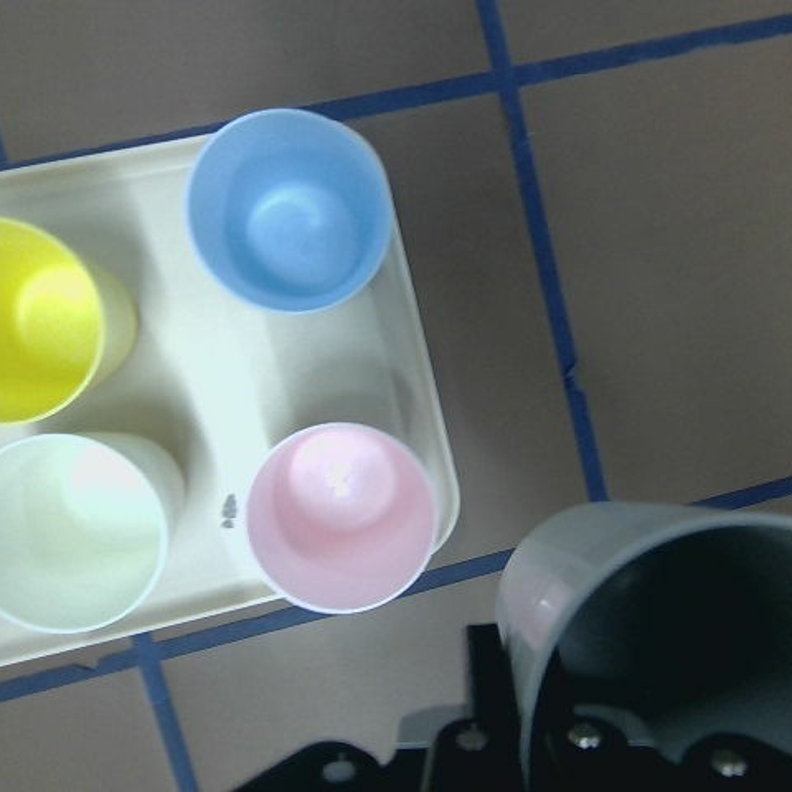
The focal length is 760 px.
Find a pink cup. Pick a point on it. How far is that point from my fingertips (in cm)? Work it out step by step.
Where the fingertips would meet: at (505, 673), depth ≈ 16.0 cm
Pink cup: at (340, 515), depth ≈ 35.9 cm
Forward = object depth - fingertip depth = 35.9 - 16.0 = 19.9 cm
Right of the fingertips ≈ -6.2 cm
Down from the fingertips ≈ -0.3 cm
Total distance = √(forward² + right² + down²) = √(19.9² + (-6.2)² + (-0.3)²) = 20.8 cm
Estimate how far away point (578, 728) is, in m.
0.11
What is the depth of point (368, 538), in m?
0.35
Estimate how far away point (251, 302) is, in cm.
30.3
